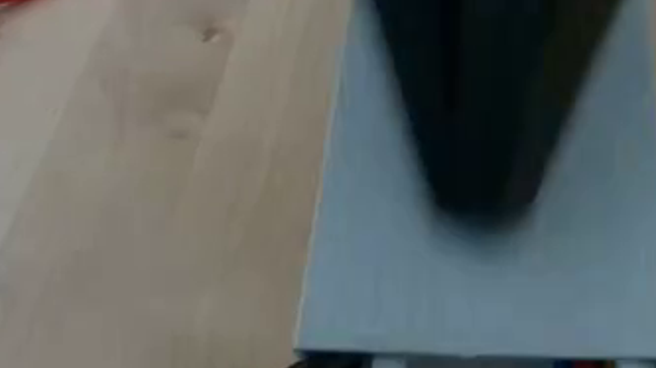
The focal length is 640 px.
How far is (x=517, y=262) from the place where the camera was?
0.082 metres

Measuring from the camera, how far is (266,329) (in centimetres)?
14.1

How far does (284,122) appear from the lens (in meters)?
0.172

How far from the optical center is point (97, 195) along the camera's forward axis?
6.91 inches

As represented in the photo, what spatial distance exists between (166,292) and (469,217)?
9.0 centimetres

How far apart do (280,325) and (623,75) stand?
0.087 metres

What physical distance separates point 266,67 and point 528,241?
116mm

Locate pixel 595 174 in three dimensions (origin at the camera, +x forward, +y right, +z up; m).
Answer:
(0.087, 0.038, 0.002)

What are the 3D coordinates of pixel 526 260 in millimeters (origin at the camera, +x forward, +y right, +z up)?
(82, 27, -10)

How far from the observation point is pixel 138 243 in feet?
0.537

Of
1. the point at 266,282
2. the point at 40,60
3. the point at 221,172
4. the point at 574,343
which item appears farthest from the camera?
the point at 40,60

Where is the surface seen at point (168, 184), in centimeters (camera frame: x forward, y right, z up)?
(17.1, -3.9, -0.1)

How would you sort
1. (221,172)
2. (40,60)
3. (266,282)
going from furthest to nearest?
(40,60)
(221,172)
(266,282)

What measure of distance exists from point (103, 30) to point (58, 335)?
97 millimetres

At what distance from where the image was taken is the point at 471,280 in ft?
0.271

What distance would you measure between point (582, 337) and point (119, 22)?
0.177m

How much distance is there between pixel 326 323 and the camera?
0.279 ft

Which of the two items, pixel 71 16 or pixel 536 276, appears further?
pixel 71 16

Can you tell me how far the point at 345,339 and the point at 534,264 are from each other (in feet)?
0.089

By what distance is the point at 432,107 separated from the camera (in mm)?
81

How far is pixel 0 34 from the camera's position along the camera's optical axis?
0.222 metres

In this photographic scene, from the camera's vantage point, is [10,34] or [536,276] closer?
[536,276]

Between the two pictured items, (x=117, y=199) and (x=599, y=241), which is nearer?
(x=599, y=241)
